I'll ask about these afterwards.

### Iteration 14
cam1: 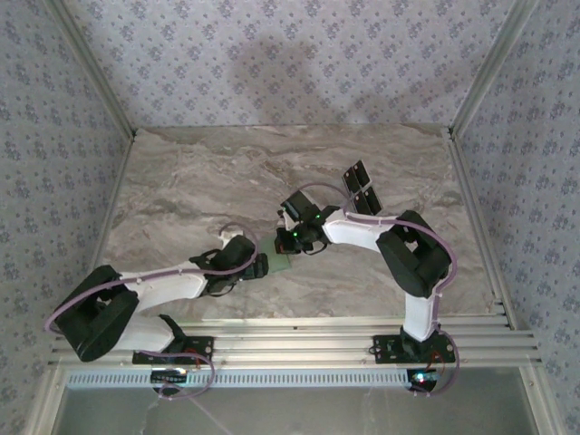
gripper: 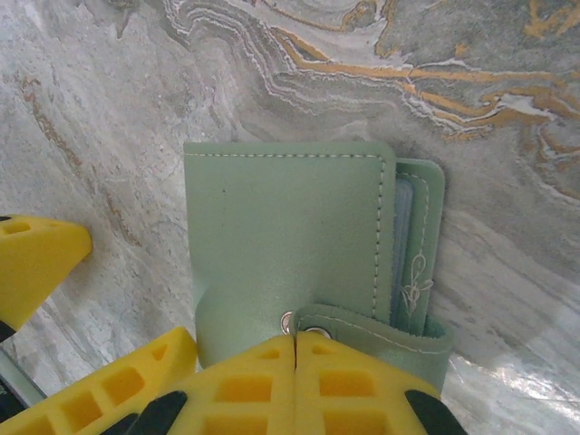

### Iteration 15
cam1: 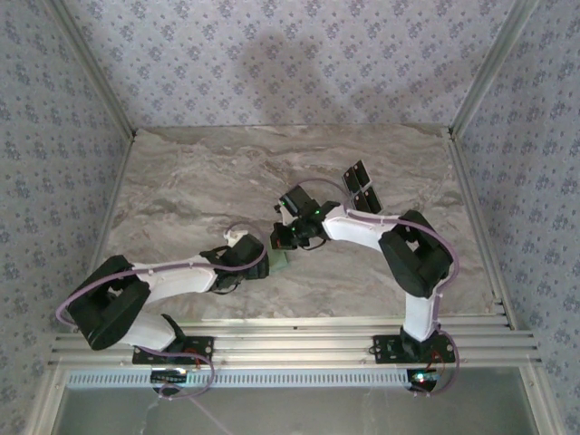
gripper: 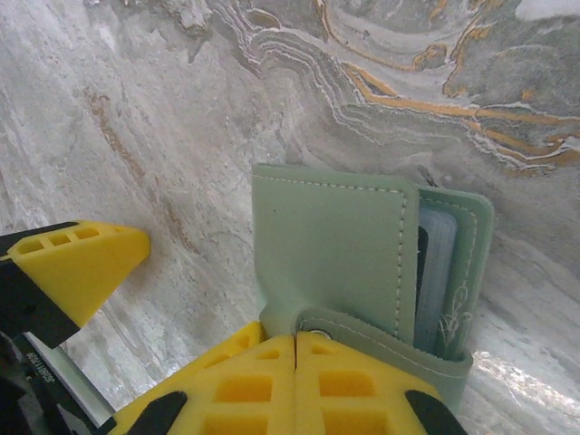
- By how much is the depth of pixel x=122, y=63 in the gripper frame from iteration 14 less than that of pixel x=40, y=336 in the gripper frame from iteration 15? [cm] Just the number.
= 3.2
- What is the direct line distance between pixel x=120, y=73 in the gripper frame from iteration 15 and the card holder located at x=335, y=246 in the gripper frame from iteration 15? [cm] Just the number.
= 16.0
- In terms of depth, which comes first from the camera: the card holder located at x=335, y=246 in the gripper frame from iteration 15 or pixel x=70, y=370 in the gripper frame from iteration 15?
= card holder located at x=335, y=246 in the gripper frame from iteration 15
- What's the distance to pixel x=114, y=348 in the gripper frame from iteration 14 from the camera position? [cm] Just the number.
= 19.4
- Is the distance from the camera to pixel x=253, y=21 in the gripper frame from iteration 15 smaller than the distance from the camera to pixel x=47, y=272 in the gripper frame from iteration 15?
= yes
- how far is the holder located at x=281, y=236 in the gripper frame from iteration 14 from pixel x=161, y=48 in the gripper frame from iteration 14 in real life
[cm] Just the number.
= 9.1
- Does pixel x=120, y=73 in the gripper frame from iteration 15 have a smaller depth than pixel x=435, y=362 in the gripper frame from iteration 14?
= no
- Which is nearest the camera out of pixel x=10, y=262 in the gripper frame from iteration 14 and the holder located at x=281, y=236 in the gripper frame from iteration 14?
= holder located at x=281, y=236 in the gripper frame from iteration 14
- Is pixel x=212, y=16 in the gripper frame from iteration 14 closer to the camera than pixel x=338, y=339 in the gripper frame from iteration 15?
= no
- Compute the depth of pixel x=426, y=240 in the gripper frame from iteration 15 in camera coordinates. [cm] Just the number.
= 9.1
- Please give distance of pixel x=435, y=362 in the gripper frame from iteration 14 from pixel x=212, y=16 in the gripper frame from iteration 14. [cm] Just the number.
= 12.4
